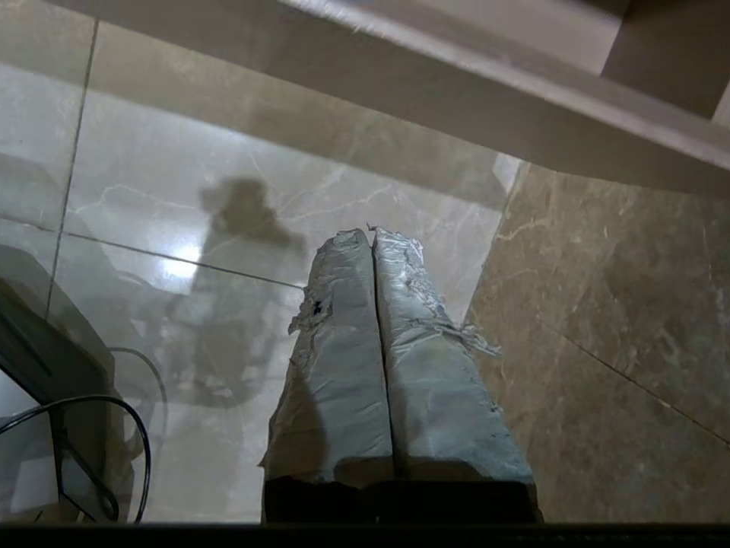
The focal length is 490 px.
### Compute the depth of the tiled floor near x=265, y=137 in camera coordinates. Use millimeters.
I'd say 613 mm.

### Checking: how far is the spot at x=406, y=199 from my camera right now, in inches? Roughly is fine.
I'd say 27 in.

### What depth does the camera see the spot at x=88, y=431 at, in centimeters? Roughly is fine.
That's 51 cm.

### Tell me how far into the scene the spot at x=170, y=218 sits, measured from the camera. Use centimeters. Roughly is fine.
About 62 cm.

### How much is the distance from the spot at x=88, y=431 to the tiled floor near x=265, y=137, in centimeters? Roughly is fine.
It comes to 40 cm.

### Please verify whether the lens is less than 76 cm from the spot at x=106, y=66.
Yes

